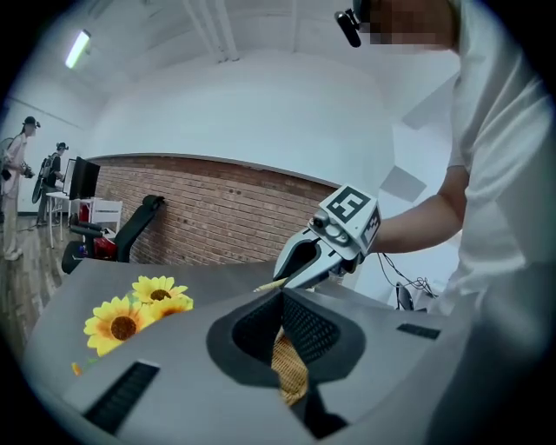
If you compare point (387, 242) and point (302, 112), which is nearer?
point (387, 242)

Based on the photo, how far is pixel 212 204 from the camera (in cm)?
106.9

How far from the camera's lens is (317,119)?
35.18 inches

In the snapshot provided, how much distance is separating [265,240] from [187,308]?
908 mm

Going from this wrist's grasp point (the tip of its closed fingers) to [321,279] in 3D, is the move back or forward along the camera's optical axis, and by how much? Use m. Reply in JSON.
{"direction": "forward", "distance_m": 0.075}

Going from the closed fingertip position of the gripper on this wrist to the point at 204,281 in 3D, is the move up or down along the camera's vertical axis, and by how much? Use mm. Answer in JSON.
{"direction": "down", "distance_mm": 184}

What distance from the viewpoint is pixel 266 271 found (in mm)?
734

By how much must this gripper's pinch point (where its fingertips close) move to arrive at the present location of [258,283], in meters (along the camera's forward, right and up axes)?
(0.471, -0.104, -0.232)

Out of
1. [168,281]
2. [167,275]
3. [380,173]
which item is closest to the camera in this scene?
[168,281]

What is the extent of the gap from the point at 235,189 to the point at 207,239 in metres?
0.51

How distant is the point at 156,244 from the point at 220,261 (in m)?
0.78

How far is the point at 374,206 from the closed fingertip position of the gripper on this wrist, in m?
0.15

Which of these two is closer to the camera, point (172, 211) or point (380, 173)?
point (380, 173)

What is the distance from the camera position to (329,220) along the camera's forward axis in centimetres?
20.0

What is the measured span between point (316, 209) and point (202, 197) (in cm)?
99.9

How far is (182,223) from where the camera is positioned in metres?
1.08

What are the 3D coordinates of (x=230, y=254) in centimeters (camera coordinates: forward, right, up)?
(108.3, -41.7, -27.0)

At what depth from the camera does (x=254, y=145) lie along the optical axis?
90.8cm

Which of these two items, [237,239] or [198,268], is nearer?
[198,268]

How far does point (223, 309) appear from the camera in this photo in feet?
0.21

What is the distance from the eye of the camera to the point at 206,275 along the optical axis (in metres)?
0.51

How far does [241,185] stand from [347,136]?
0.98 meters

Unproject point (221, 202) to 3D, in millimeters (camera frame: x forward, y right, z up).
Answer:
(1068, -496, 181)

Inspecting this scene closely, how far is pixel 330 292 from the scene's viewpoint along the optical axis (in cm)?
61.5

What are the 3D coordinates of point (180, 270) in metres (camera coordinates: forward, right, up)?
(0.470, -0.424, -0.205)

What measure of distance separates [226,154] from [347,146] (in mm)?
959

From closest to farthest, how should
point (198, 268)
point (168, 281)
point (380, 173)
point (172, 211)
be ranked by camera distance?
point (168, 281)
point (198, 268)
point (380, 173)
point (172, 211)
